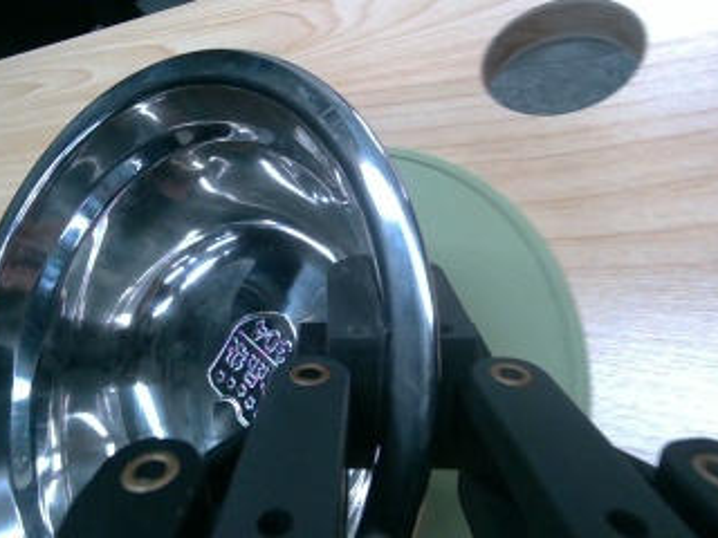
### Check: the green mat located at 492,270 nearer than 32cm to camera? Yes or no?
yes

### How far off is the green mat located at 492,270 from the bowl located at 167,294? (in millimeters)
99mm

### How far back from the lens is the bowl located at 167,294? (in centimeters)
15.2cm

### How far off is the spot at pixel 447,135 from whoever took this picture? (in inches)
6.5in

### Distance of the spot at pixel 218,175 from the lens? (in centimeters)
13.7cm

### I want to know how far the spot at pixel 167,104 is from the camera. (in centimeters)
11.5cm

